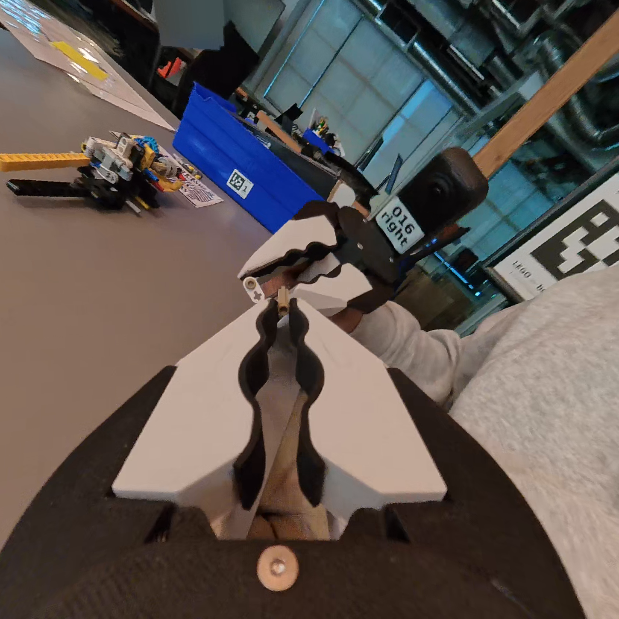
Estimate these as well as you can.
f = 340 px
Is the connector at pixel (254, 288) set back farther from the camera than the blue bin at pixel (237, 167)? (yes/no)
No
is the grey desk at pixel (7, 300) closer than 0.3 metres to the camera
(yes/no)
Yes
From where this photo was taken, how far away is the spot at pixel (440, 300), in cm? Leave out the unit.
470
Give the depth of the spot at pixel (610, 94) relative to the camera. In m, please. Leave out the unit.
3.31
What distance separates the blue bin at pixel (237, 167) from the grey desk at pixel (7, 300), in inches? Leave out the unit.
19
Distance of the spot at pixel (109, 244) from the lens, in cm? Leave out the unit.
27
